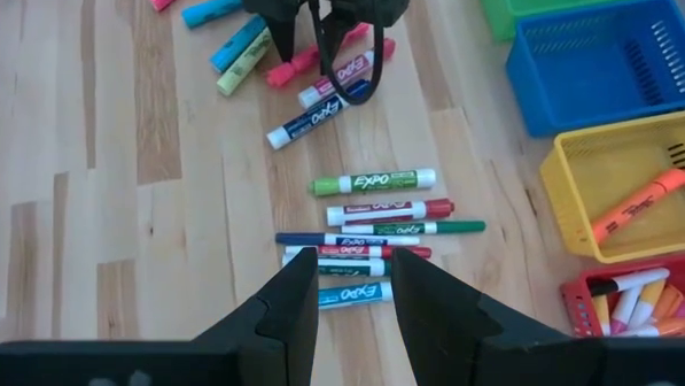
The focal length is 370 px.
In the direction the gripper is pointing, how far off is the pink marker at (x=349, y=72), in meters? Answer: The pink marker at (x=349, y=72): 0.313 m.
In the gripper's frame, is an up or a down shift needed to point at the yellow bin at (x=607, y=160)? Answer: To aim directly at the yellow bin at (x=607, y=160), the end effector must shift, in its own frame, down.
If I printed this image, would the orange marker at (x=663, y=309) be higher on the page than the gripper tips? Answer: No.
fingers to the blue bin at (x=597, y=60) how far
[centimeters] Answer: Looks like 44.2 cm.
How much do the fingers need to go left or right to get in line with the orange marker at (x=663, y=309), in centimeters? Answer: About 29.2 cm to the right, I think.
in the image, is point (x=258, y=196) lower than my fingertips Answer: No.
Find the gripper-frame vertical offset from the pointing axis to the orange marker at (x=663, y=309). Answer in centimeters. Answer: The up/down offset of the orange marker at (x=663, y=309) from the tool axis, in the end effector's frame, is 15.2 cm down.
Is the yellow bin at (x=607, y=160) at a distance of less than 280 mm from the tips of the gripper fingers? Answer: no
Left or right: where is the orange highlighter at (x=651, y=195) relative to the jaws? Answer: I'm going with right.
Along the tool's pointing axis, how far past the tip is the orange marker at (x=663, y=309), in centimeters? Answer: 17.5 cm or so.
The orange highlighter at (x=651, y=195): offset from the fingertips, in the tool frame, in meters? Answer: Go 0.299 m to the right, 0.065 m down and 0.228 m forward.
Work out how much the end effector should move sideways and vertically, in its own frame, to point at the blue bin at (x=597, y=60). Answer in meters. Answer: Aligning the claw with the blue bin at (x=597, y=60) in gripper coordinates takes 0.289 m to the right and 0.053 m up.
